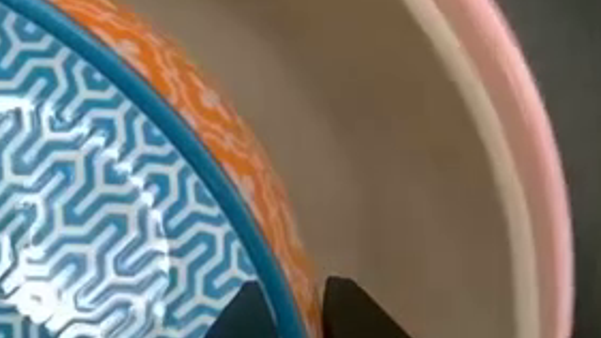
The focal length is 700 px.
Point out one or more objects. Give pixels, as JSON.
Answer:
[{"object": "cream bowl", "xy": [358, 86]}]

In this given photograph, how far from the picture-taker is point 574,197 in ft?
0.714

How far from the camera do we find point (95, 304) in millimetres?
142

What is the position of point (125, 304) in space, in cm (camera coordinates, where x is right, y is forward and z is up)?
(-3.7, 14.2, -2.9)

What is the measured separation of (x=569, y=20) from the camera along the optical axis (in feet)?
0.707

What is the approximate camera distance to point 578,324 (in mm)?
219

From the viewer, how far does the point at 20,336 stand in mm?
141

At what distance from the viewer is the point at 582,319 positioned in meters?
0.219

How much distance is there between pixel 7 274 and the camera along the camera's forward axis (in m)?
0.139

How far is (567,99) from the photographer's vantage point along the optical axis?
8.53 inches
